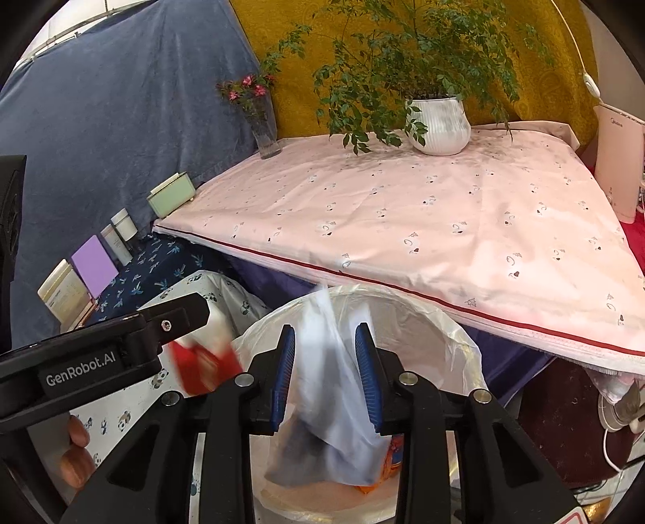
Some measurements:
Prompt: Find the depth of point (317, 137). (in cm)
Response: 98.9 cm.

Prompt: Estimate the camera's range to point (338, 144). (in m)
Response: 0.785 m from the camera.

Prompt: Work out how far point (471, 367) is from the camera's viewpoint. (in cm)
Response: I'd estimate 17.3 cm.

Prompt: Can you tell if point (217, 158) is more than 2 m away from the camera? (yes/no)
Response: No.

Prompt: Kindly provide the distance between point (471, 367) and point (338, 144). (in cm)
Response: The distance is about 80.4 cm.

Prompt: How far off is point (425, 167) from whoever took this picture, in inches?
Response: Around 17.6 in.

